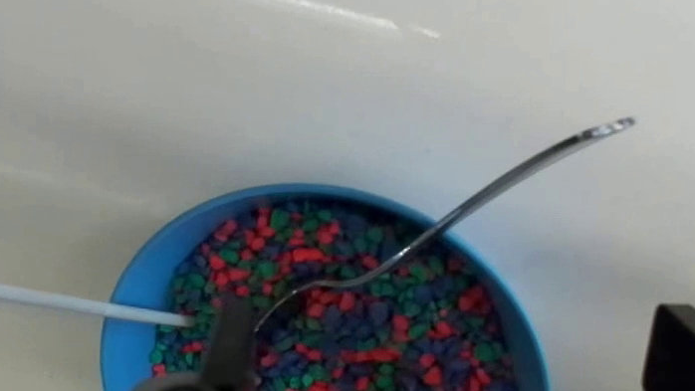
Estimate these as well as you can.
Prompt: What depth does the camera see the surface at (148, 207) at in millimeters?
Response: 329 millimeters

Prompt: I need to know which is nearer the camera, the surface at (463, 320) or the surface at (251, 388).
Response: the surface at (251, 388)

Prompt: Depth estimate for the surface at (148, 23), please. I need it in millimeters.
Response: 304 millimeters

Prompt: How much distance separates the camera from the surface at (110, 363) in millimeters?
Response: 284 millimeters

